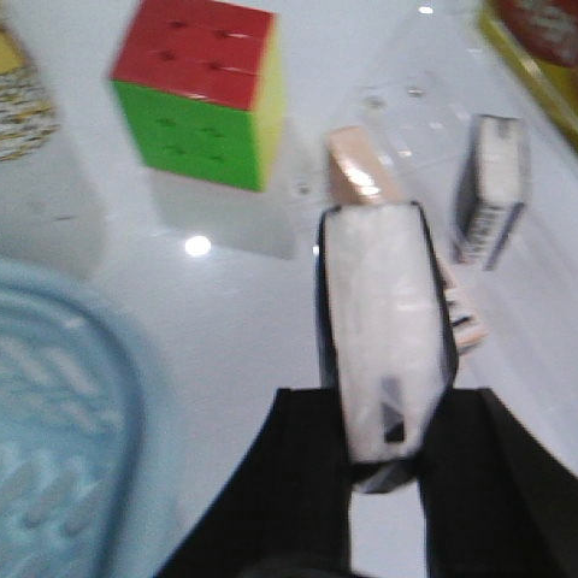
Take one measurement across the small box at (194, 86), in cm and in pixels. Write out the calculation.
Actual span ≈ 12.2 cm
Edge pixels: (113, 68), (283, 106)
Span in the image = √((283 − 113)² + (106 − 68)²) = 174 px
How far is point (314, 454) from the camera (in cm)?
9.0
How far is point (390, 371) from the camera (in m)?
0.106
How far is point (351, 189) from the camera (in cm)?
36.2
